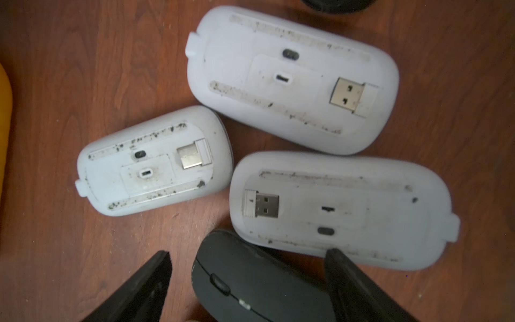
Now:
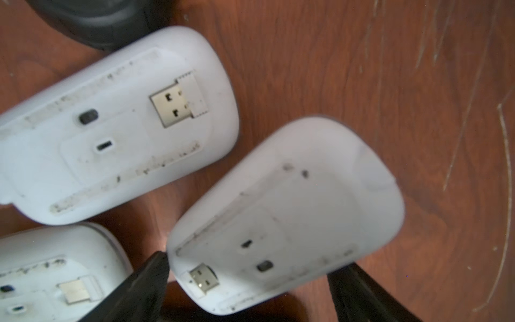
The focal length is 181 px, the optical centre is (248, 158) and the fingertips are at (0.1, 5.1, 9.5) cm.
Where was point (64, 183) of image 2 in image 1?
[236, 76]
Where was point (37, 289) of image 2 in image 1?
[163, 153]
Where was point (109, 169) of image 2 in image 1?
[271, 94]
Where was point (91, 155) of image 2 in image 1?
[269, 76]
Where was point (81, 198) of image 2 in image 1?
[236, 94]
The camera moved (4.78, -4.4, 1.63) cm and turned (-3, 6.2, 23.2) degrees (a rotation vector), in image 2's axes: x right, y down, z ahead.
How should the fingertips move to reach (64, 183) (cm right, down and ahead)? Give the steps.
Match in image 1: (236, 76)
Lens distortion: small
With the camera's turn undone = (236, 76) rotated by (3, -6.2, -23.2) degrees = (181, 79)
Parallax in x = 181 - 64 = 117 px
Pixels from centre = 181 - 248 = -67 px
Depth = (focal length × move right - pixels from centre × move ahead) / parallax = (181 × 4.78 - (-67) × 1.63) / 117 = (865.18 - (-109.21)) / 117 = 974.39 / 117 = 8.3 cm
Right of the camera = (x - centre x) × depth / focal length = (64 - 248) × 8.3 / 181 = -8.4 cm
Down from the camera = (y - centre y) × depth / focal length = (183 - 158) × 8.3 / 181 = 1.1 cm
Offset = (right, down, depth) - fingertips = (-8.4, 1.1, 8.3) - (0.1, 5.1, 9.5) = (-8.5, -4.0, -1.2) cm
Is that point where the fingertips would close? no
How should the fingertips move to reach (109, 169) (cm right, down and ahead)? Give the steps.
Match in image 1: (271, 94)
Lens distortion: small
With the camera's turn undone = (271, 94) rotated by (3, -6.2, -23.2) degrees = (223, 83)
Parallax in x = 223 - 109 = 114 px
Pixels from centre = 223 - 248 = -25 px
Depth = (focal length × move right - pixels from centre × move ahead) / parallax = (181 × 4.78 - (-25) × 1.63) / 114 = (865.18 - (-40.75)) / 114 = 905.93 / 114 = 7.9 cm
Right of the camera = (x - centre x) × depth / focal length = (109 - 248) × 7.9 / 181 = -6.1 cm
Down from the camera = (y - centre y) × depth / focal length = (169 - 158) × 7.9 / 181 = 0.5 cm
Offset = (right, down, depth) - fingertips = (-6.1, 0.5, 7.9) - (0.1, 5.1, 9.5) = (-6.2, -4.6, -1.6) cm
Is that point where the fingertips would close? no
